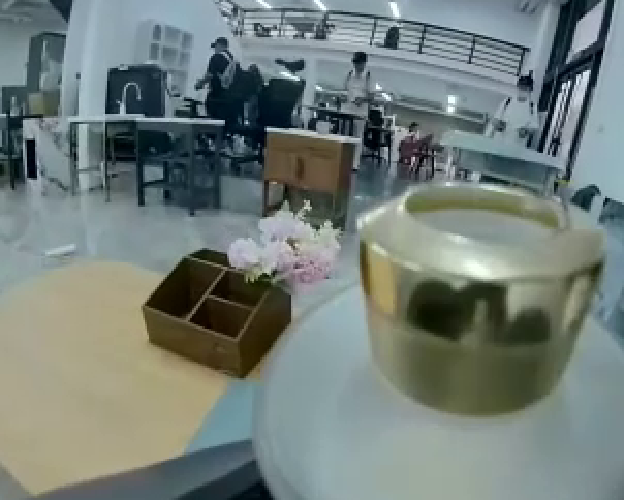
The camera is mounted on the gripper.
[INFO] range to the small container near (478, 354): 0.04m
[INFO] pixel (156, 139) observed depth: 3.17m
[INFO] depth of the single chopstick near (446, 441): not in frame
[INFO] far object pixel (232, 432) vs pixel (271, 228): pixel (271, 228)
